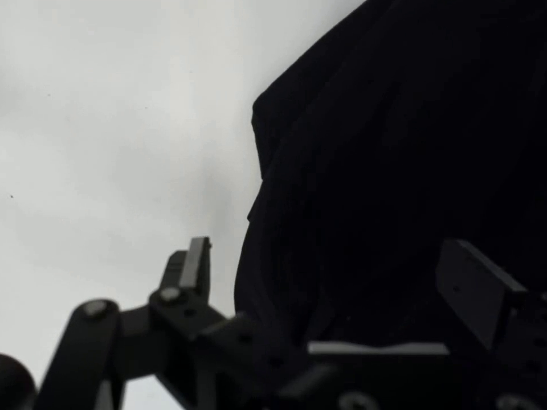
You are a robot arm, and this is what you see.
Operator: What is the true 3D distance from the surface at column 2, row 318 to the surface at column 44, row 181? I need it in millimetres. Reply in plain English.
Robot: I get 133 mm.
Operator: Checking: how far is the surface at column 2, row 318 from my camera right now? I need it in millimetres. Reply in plain English.
Robot: 344 mm from the camera.
Operator: I need the actual distance from the surface at column 89, row 91 to the surface at column 181, row 280, not the on-screen one. I need it in millimetres. Reply in plain English.
Robot: About 222 mm.
Operator: Which one is more in the foreground, the surface at column 425, row 363 or the surface at column 256, row 113? Reply in plain English.
Robot: Should be the surface at column 425, row 363.
Operator: Estimate the distance from the camera to the surface at column 181, row 280. I need it in millimetres. Reply in plain English.
Robot: That's 124 mm.
Operator: Say the depth of the surface at column 90, row 310. I need it in millimetres. Reply in plain English.
Robot: About 100 mm from the camera.
